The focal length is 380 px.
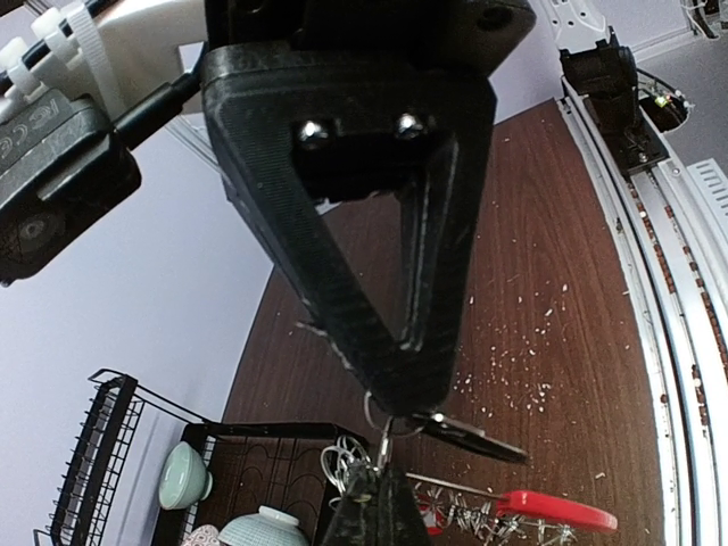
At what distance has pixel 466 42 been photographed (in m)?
0.07

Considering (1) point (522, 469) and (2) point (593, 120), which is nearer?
(1) point (522, 469)

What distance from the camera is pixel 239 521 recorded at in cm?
33.8

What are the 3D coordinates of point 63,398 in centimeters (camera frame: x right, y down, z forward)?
(-50.7, 18.5, 46.0)

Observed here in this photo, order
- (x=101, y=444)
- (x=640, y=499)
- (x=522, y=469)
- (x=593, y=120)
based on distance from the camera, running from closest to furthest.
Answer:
(x=640, y=499) → (x=522, y=469) → (x=101, y=444) → (x=593, y=120)

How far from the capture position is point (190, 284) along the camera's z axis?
2.359ft

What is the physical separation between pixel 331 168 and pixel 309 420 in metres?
0.49

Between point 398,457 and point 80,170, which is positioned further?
point 398,457

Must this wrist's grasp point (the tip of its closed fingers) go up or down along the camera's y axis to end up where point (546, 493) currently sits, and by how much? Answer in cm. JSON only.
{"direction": "down", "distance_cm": 12.6}

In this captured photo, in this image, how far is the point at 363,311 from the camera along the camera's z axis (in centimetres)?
7.7

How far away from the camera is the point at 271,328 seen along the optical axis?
29.06 inches

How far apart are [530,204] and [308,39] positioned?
18.41 inches

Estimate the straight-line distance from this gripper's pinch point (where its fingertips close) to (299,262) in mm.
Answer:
62

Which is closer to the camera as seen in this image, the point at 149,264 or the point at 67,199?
the point at 67,199

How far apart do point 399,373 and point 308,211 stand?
3.9 centimetres

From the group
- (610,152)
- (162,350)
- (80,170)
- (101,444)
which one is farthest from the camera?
(162,350)

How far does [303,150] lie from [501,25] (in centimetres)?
4.9

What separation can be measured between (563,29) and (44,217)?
0.46 meters

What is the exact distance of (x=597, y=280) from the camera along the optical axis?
35.2 cm

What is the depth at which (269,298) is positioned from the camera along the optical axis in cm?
82.5

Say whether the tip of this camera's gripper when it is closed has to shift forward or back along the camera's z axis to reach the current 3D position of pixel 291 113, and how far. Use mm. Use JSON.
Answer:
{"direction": "back", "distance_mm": 27}

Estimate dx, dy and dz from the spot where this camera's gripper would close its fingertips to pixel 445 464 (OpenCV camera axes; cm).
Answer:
(6.9, 12.9, 25.9)

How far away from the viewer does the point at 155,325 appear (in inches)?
25.05

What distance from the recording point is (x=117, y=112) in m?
0.07

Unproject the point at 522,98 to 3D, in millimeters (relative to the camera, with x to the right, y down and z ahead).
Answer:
(263, -333, 596)

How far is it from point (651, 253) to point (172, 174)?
34.38 inches

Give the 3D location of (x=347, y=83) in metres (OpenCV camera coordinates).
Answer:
(-0.006, -0.041, 0.070)
